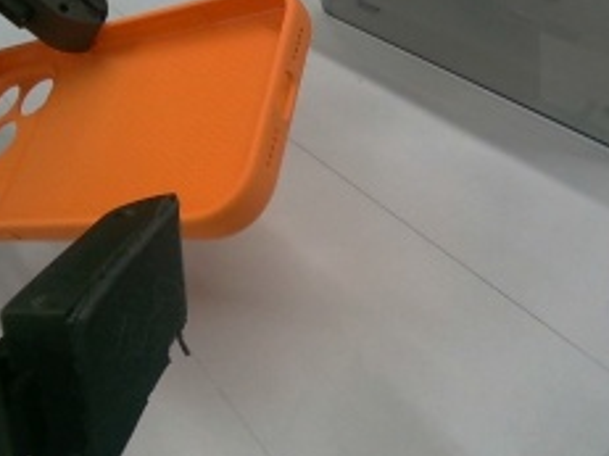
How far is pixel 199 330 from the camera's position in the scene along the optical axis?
0.216 metres

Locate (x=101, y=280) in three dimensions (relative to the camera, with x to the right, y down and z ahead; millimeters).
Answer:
(-24, 6, 72)

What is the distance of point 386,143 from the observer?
253 mm

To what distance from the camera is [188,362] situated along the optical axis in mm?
209

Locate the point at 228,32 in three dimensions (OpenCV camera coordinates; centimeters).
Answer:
(-2.3, -6.0, 17.4)

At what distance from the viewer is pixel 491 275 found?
200 millimetres

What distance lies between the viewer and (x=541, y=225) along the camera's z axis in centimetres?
20.7

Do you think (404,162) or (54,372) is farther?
(404,162)

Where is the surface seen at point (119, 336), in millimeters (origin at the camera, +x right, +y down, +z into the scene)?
(-23, 14, 75)

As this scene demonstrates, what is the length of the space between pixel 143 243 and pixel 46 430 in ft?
0.084

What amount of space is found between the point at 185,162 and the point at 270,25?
0.155 feet

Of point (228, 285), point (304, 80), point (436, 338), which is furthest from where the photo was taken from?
point (304, 80)

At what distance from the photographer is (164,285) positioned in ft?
0.292

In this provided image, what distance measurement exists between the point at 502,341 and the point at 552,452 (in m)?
0.036

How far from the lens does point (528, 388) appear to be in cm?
17.3

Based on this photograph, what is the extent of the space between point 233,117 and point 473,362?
0.351 ft

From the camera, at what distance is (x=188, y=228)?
13.9cm

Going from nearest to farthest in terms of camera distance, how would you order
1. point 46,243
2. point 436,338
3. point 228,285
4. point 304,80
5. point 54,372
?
point 54,372, point 436,338, point 228,285, point 46,243, point 304,80

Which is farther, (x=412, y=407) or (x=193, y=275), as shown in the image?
(x=193, y=275)

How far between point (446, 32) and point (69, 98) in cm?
16.2

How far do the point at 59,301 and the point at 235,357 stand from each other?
5.65 inches

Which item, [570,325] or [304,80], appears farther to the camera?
[304,80]

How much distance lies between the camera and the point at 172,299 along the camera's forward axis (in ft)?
0.302
